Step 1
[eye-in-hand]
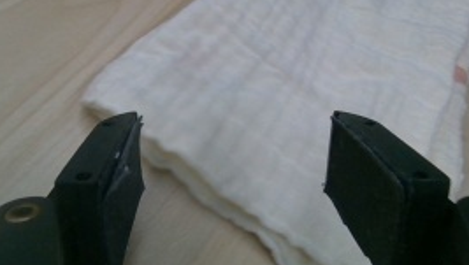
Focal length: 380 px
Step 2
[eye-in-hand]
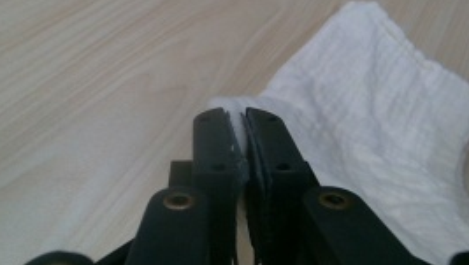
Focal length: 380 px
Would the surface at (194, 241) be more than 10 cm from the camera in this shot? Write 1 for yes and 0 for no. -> 0
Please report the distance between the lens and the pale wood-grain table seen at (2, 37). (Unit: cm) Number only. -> 19.5
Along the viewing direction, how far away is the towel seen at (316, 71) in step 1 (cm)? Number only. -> 18.4
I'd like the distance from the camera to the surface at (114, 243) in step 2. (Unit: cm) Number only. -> 17.3
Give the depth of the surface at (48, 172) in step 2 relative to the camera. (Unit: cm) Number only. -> 17.4
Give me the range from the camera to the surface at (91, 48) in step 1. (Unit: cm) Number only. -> 15.0
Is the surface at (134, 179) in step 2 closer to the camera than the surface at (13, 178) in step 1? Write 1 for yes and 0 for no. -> 0
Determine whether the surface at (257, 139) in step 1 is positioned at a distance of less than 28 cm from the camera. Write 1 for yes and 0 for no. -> 1
